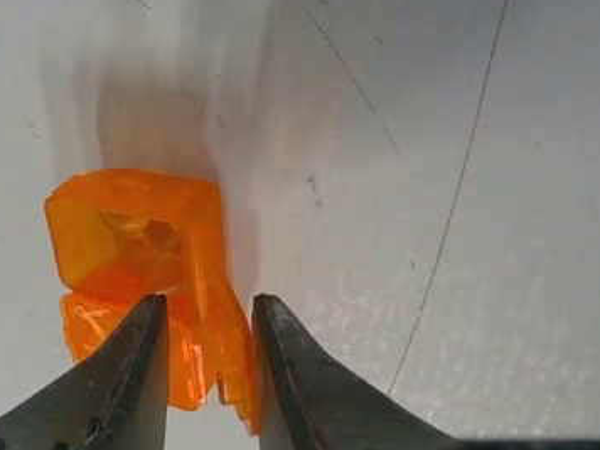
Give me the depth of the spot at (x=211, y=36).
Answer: 15.6 centimetres
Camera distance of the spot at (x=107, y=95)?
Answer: 17.2 centimetres
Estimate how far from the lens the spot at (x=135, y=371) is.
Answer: 10.0 centimetres
